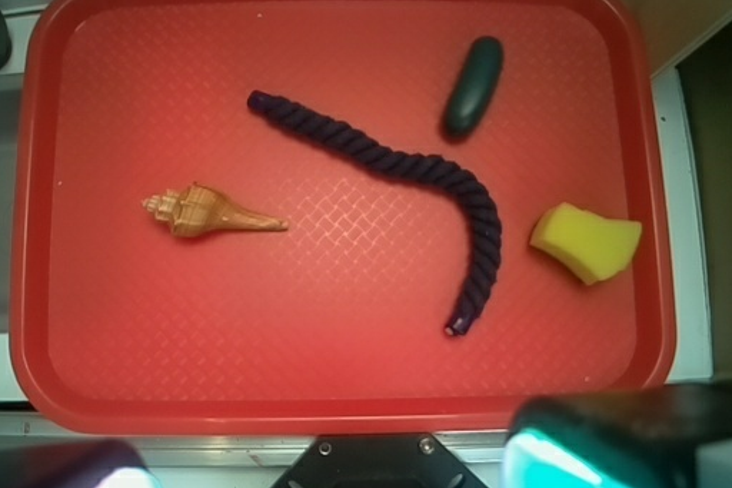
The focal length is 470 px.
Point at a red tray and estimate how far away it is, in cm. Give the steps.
Pixel: (332, 395)
Endpoints: (16, 199), (664, 199)
Span in the image = 664 − 16 = 648 px
Physical span ≈ 40.7 cm
Depth = focal length × physical span ÷ span in the image = 470 × 40.7 ÷ 648 = 29.5 cm
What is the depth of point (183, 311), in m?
0.295
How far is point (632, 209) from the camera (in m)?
0.299
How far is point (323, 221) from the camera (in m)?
0.300
